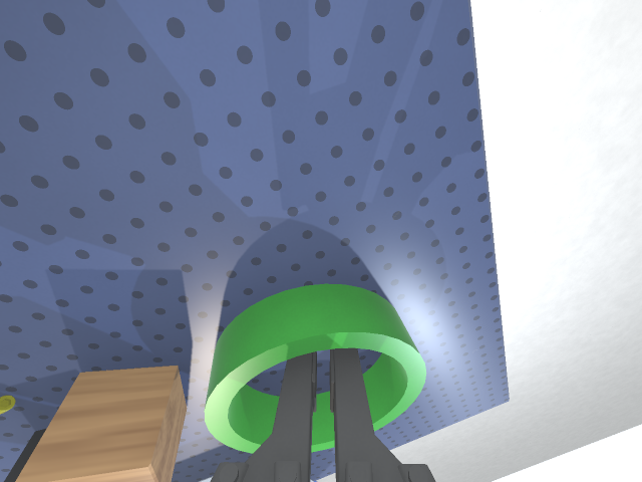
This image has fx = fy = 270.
larger camera distance the spot at [437, 349] or the spot at [255, 163] = the spot at [437, 349]
distance between the spot at [447, 366] and the block near [113, 429] = 16.7 cm
the spot at [321, 392] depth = 15.3 cm
the block near [113, 429] depth estimate = 9.5 cm
